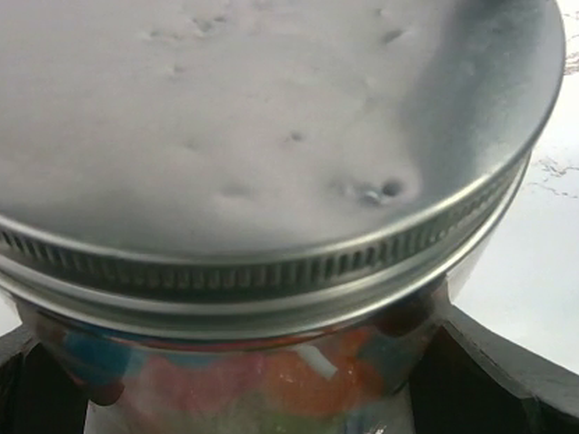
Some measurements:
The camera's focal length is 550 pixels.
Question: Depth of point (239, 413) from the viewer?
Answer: Roughly 7.5 cm.

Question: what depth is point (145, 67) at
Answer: Roughly 6.0 cm.

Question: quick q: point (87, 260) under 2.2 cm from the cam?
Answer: Nope.

